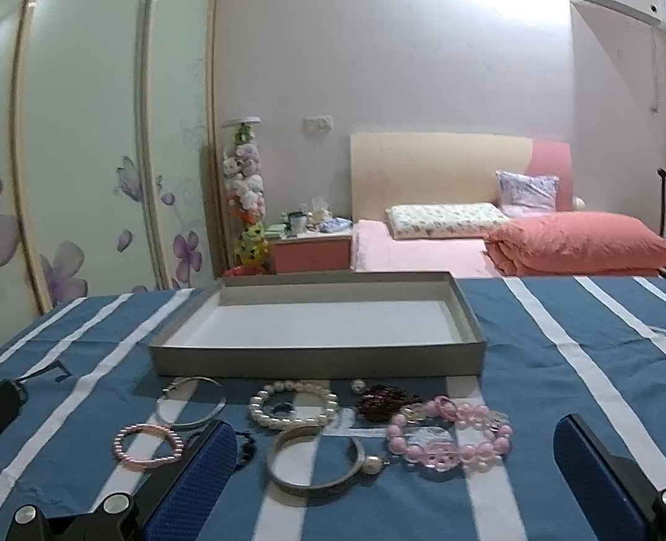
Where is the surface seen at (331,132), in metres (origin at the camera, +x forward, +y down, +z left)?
(2.306, -0.871, 0.031)

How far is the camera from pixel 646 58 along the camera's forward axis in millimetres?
1891

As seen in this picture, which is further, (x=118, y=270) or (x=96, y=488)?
(x=118, y=270)

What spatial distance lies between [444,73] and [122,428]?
248.4 centimetres

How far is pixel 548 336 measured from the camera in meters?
0.37

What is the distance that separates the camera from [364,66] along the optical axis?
7.121 ft

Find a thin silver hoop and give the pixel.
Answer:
(191, 403)

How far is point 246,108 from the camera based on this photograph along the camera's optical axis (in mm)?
2288

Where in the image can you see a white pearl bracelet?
(293, 405)

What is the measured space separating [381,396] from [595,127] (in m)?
2.82

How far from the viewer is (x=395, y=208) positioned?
2241 millimetres

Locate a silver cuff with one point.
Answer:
[315, 462]

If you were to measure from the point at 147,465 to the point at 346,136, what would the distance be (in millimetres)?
2302

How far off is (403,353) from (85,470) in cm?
29.2

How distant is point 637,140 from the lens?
2.10 metres

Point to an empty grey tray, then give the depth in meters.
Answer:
(317, 358), 0.325 meters

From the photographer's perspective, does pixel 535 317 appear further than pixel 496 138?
No

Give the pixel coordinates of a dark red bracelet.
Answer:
(386, 403)

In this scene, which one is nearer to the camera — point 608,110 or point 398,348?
point 398,348

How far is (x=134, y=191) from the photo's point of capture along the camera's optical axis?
1.50 m

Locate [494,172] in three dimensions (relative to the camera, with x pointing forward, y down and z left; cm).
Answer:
(222.4, -64.7, -99.9)

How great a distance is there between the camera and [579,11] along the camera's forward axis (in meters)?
1.87

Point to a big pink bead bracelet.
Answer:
(450, 437)
